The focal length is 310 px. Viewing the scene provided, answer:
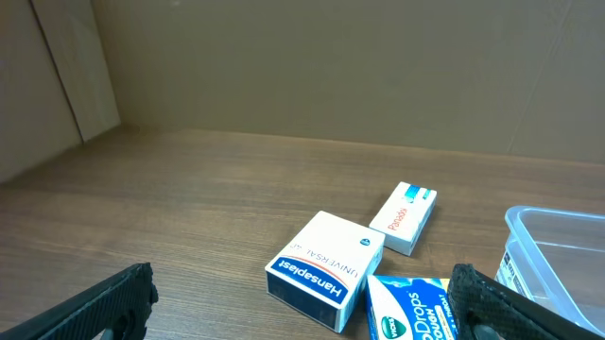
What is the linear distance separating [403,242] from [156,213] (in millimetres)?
314

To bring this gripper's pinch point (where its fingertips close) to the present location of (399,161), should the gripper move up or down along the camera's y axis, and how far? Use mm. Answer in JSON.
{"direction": "up", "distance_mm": 51}

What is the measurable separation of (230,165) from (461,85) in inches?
16.63

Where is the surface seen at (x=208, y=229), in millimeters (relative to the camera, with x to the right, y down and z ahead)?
(-118, 73, 379)

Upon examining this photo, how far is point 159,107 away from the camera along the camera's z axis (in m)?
0.66

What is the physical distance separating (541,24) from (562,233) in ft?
1.21

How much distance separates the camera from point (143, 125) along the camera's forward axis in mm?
686

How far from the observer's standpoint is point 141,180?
478 mm

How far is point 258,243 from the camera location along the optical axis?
1.182 feet

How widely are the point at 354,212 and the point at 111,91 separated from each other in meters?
0.58

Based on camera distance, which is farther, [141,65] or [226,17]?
[141,65]

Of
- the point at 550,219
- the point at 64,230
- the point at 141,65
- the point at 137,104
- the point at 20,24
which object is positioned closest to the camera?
the point at 550,219

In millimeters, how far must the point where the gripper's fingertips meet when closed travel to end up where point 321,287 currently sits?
180

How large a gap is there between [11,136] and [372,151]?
1.959 feet

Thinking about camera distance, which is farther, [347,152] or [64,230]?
[347,152]

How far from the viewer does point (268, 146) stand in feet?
1.94

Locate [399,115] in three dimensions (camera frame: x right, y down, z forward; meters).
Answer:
(0.178, -0.103, 0.573)

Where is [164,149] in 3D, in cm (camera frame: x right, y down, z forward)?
(-26.4, -4.0, 57.7)

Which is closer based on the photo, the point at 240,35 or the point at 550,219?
the point at 550,219

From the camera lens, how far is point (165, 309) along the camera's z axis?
281 mm

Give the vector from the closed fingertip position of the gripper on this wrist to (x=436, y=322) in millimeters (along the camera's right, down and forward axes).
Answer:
(106, 87, 147)

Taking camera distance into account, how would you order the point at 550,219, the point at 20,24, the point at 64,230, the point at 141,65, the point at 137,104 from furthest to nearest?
the point at 137,104
the point at 141,65
the point at 20,24
the point at 64,230
the point at 550,219

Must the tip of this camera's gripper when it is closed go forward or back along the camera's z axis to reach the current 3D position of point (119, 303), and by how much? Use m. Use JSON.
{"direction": "back", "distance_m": 0.017}

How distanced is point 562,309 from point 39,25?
2.390ft

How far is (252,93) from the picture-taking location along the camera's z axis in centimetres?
60.3

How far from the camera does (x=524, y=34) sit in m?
0.47

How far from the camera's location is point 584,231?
25.7 centimetres
